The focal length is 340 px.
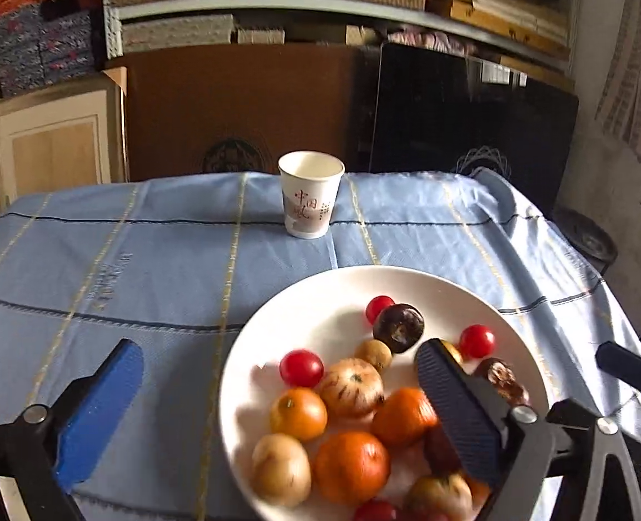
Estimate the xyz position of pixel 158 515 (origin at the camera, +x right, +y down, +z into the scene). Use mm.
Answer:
(-97, 167, 156)

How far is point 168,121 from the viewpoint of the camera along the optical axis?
1014mm

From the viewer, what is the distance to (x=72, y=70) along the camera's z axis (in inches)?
34.59

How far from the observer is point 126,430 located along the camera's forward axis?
0.646 ft

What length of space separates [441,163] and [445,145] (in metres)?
0.069

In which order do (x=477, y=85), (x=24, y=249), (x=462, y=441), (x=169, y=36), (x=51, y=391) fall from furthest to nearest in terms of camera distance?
(x=477, y=85) → (x=169, y=36) → (x=24, y=249) → (x=51, y=391) → (x=462, y=441)

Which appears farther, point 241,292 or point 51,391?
point 241,292

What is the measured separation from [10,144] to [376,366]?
1411 millimetres

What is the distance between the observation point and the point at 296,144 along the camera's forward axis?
115.2 cm

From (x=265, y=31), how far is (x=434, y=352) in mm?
1196

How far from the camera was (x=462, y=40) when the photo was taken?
42.86 inches

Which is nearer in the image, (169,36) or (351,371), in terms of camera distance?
(351,371)

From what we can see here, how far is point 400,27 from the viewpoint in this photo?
103.0 cm

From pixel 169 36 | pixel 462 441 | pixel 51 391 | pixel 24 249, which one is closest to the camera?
pixel 462 441

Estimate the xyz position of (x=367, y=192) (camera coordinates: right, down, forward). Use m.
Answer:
(0.069, -0.096, 0.479)

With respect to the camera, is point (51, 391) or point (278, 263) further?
point (278, 263)

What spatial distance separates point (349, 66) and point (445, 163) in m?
0.491

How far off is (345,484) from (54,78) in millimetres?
1486

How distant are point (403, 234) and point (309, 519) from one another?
1.125 ft

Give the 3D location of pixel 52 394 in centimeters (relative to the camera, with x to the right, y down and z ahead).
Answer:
(-21.3, 11.3, 19.8)

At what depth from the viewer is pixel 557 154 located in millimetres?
1187

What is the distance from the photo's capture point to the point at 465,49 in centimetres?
111.0

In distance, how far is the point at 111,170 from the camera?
0.986 meters
